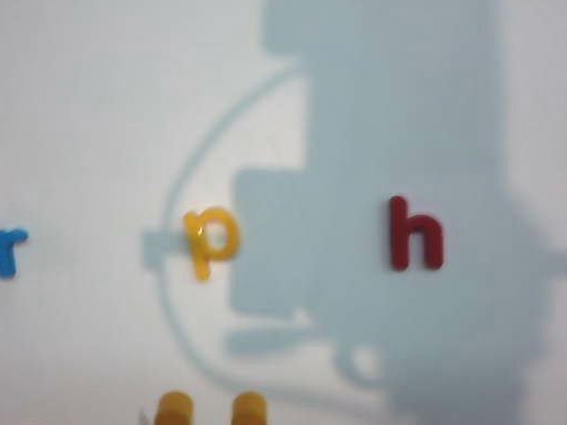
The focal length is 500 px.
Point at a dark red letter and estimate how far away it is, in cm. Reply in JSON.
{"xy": [404, 225], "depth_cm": 20.7}
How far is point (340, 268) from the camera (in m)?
0.22
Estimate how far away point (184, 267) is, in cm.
23.0
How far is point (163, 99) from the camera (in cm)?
21.5
